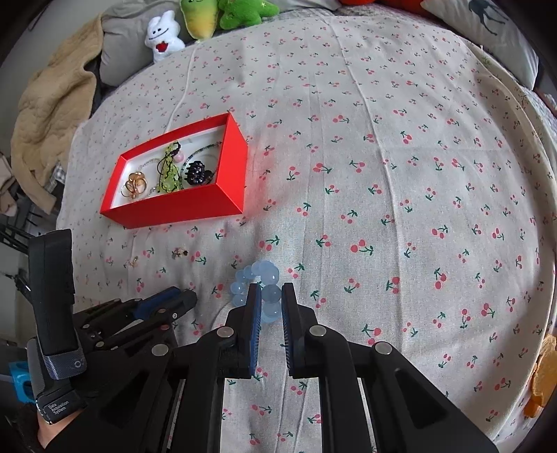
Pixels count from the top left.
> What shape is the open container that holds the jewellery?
Rectangular
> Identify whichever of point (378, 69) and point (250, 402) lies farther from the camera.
Point (378, 69) is deeper.
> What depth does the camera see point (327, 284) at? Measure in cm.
Looks like 16.6 centimetres.
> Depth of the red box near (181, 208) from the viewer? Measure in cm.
That's 20.1 centimetres.
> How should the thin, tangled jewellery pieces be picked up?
Grip one piece gently and lift it slowly so that the strands don't snag or break.
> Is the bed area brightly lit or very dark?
Brightly and fairly evenly lit
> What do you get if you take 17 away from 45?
Taking 17 away from 45 leaves 28.
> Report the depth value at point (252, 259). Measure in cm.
19.0 centimetres or so.
